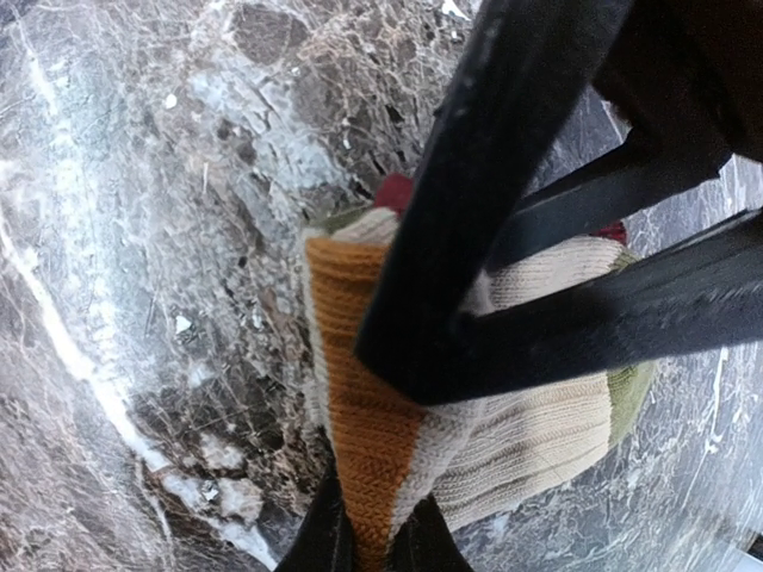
The side of the gripper that the knitted sock located at column 485, row 453 is on is the right.
The approach-axis offset between the TCP and the knitted sock located at column 485, row 453 is 0.6 cm.
From the hand camera's perspective, the knitted sock located at column 485, row 453 is offset from the gripper centerline by 0.7 cm up.
